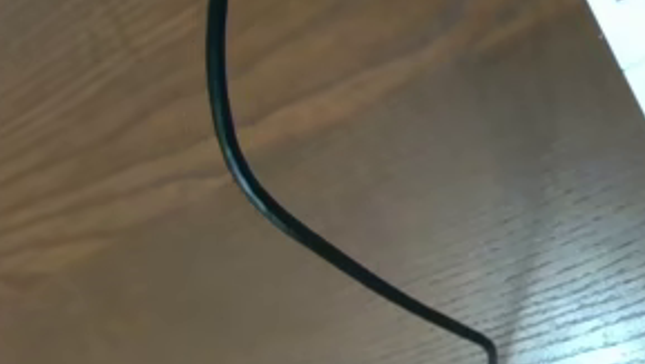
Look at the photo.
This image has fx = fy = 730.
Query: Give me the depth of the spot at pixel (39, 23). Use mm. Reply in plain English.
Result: In camera coordinates, the spot at pixel (39, 23) has a depth of 428 mm.
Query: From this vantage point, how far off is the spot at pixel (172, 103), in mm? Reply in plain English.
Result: By my estimate, the spot at pixel (172, 103) is 400 mm from the camera.
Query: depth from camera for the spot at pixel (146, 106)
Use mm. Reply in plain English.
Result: The z-distance from the camera to the spot at pixel (146, 106) is 409 mm.
